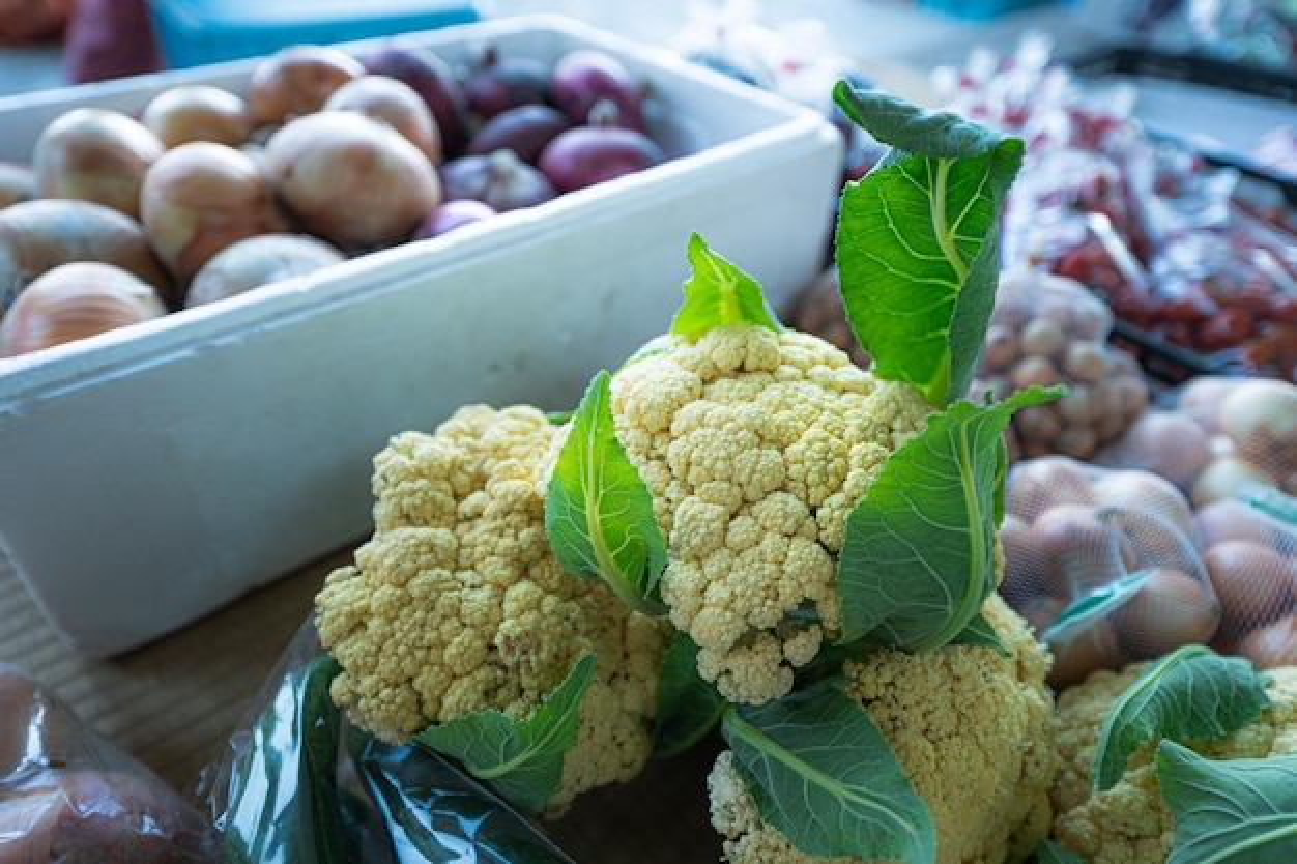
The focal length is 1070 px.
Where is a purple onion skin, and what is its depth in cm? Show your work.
Location: (597, 156)
Opposite edges: (537, 164), (659, 148)
Apparent size = √((659 − 537)² + (164 − 148)²) = 123 px
True size ≈ 8.1 cm
Depth = focal length × true size ÷ apparent size = 1070 × 8.1 ÷ 123 = 70.5 cm
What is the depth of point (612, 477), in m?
0.40
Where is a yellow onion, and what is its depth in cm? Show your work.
Location: (204, 204)
Opposite edges: (150, 237), (262, 173)
Apparent size = √((262 − 150)² + (237 − 173)²) = 129 px
True size ≈ 7.0 cm
Depth = focal length × true size ÷ apparent size = 1070 × 7.0 ÷ 129 = 58.1 cm
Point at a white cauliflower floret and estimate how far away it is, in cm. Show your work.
Location: (485, 601)
Opposite edges: (378, 456), (614, 780)
Apparent size = √((614 − 378)² + (780 − 456)²) = 401 px
True size ≈ 16.5 cm
Depth = focal length × true size ÷ apparent size = 1070 × 16.5 ÷ 401 = 44.0 cm
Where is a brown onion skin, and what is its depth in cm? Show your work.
Location: (351, 179)
Opposite edges: (266, 146), (431, 208)
Apparent size = √((431 − 266)² + (208 − 146)²) = 176 px
True size ≈ 10.1 cm
Depth = focal length × true size ÷ apparent size = 1070 × 10.1 ÷ 176 = 61.4 cm
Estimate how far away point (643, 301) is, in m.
0.64
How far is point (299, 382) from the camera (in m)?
0.52
